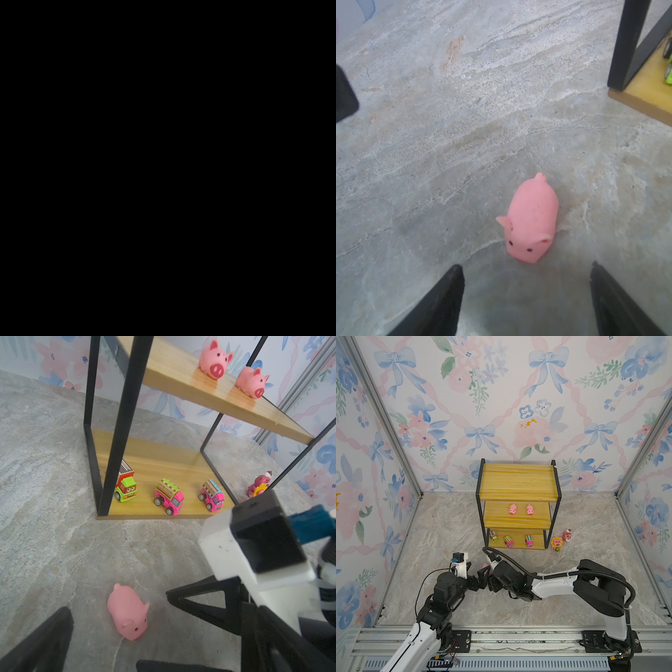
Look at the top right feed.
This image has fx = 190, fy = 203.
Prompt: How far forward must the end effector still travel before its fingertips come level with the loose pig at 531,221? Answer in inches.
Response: 0.8 in

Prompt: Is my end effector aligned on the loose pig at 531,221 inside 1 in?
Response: Yes

